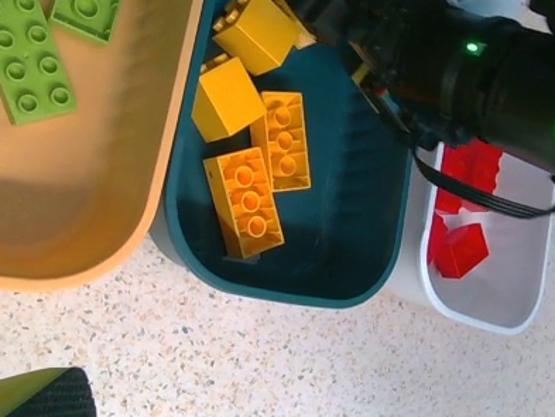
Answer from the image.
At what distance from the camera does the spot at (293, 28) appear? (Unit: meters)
Its depth is about 0.351 meters.
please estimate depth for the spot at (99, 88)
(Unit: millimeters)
It's 314 millimeters away.
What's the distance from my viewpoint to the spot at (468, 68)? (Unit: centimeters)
23.5 centimeters, roughly.
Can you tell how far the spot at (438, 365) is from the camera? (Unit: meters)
I'd estimate 0.471 meters.
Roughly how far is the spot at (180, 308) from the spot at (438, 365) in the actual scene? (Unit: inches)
I'd say 9.8 inches.
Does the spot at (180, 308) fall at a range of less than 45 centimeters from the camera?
Yes.
